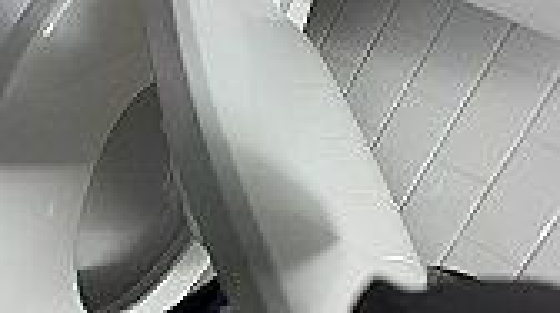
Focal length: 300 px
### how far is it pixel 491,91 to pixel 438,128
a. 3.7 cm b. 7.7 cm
b. 7.7 cm

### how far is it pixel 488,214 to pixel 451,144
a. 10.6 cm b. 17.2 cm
a. 10.6 cm

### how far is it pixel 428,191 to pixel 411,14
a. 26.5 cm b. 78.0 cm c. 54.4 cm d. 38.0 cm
a. 26.5 cm

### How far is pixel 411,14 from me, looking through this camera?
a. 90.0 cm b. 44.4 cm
b. 44.4 cm

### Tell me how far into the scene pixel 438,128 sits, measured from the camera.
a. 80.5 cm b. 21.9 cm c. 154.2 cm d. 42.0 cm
d. 42.0 cm

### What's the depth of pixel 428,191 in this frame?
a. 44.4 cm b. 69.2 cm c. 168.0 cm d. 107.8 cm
a. 44.4 cm

